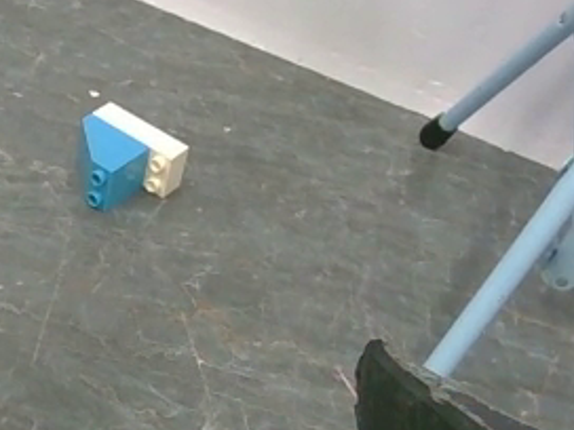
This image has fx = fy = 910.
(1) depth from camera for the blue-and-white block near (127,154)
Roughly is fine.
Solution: approximately 22in
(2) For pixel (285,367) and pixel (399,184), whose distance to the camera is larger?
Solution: pixel (399,184)
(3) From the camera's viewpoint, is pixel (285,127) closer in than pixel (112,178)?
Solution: no
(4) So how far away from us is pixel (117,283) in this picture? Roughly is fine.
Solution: approximately 20in
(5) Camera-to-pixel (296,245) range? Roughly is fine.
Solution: approximately 23in
